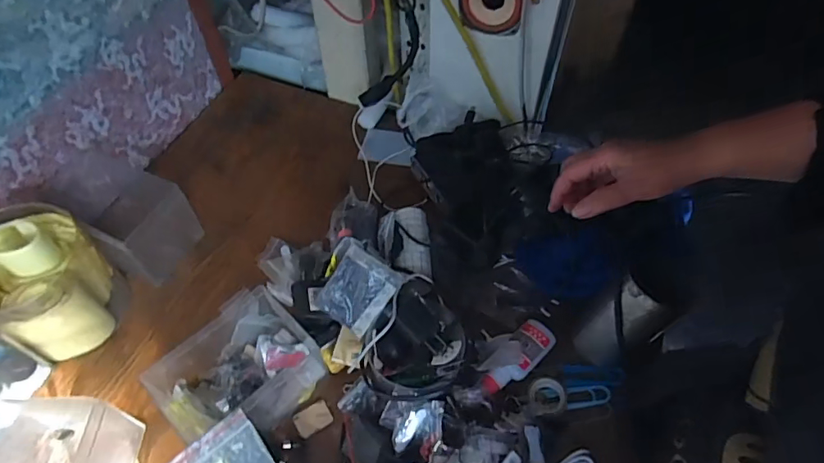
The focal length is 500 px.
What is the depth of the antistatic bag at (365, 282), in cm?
51.6
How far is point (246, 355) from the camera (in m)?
0.474
